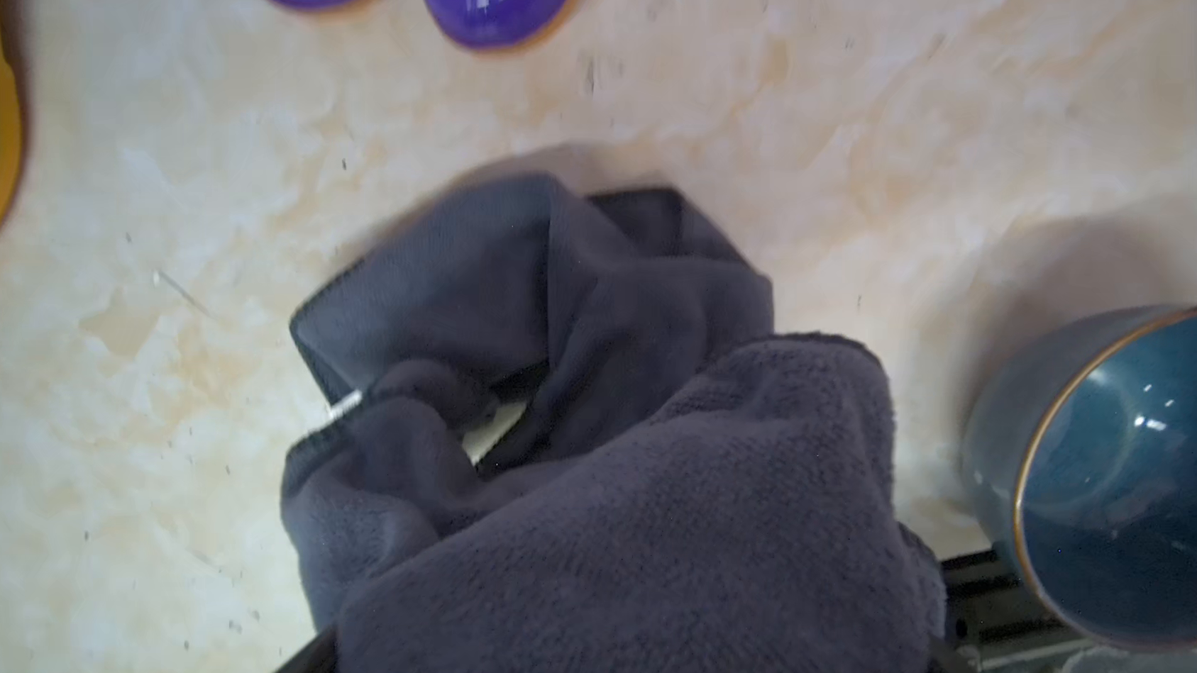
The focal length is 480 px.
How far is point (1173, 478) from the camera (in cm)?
23.8
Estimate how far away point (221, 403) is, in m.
0.25
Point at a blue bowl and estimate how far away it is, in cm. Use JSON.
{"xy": [1142, 434], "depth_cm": 24.5}
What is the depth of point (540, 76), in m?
0.23
